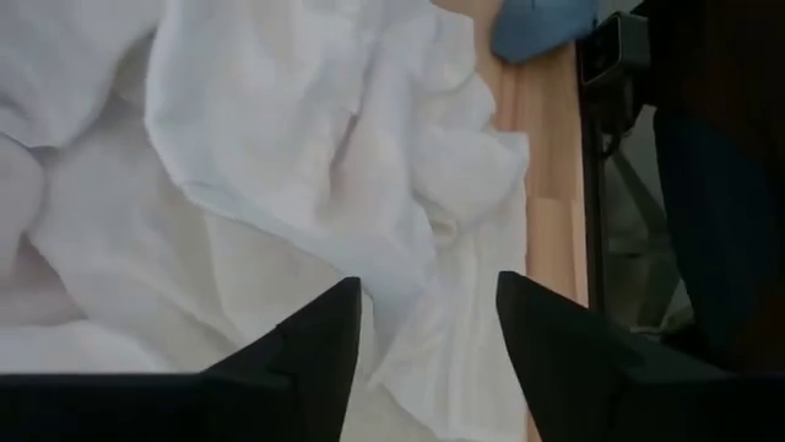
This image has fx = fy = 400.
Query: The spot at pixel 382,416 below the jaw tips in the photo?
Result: yes
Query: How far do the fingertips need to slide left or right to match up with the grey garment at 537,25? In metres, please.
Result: right 0.10 metres
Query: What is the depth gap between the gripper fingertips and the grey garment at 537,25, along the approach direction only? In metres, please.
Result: about 0.25 metres
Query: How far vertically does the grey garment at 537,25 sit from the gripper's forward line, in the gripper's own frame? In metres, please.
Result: up 0.10 metres
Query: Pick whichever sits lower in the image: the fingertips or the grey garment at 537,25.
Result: the fingertips
